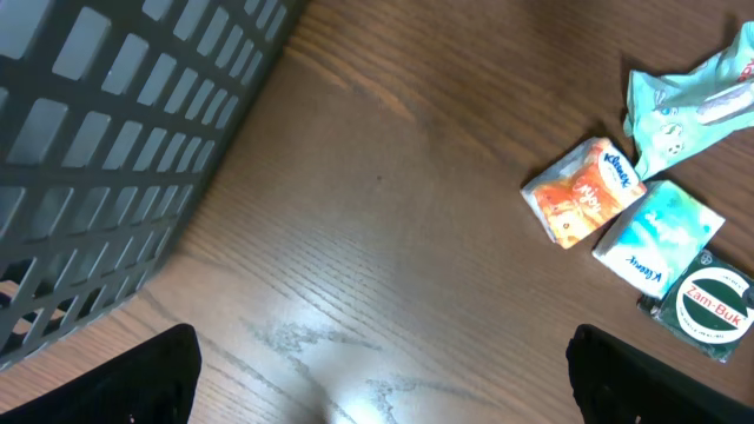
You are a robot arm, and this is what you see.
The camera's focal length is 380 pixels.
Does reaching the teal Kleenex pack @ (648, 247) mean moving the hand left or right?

With respect to the fingers, the teal Kleenex pack @ (648, 247) is located on the right.

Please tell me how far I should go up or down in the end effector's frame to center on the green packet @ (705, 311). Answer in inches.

The TCP, moving up or down in the gripper's frame to center on the green packet @ (705, 311), needs to go 4.5 inches down.

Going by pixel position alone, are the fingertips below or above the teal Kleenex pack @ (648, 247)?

The fingertips appear below the teal Kleenex pack @ (648, 247) in the photo.

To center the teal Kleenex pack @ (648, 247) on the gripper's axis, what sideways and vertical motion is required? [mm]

The alignment correction needed for the teal Kleenex pack @ (648, 247) in the tool frame is 195 millimeters right and 71 millimeters down.

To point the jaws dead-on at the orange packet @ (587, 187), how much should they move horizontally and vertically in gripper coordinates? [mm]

To line the gripper up with the orange packet @ (587, 187) in its own frame, it should move 149 millimeters right and 31 millimeters down.

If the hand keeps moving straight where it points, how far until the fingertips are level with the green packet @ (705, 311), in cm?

The fingertips would come level with the green packet @ (705, 311) after a forward move of 14.7 centimeters.

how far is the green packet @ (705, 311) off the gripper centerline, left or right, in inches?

Seen from the wrist camera, the green packet @ (705, 311) is offset from the fingertips by 9.4 inches right.

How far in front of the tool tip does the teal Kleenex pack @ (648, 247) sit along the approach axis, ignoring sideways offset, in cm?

In the gripper's forward direction, the gap from the tips to the teal Kleenex pack @ (648, 247) measures 16.5 centimeters.

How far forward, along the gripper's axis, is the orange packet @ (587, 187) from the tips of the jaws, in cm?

Measured along the approach axis, the fingertips are short of the orange packet @ (587, 187) by 18.2 centimeters.

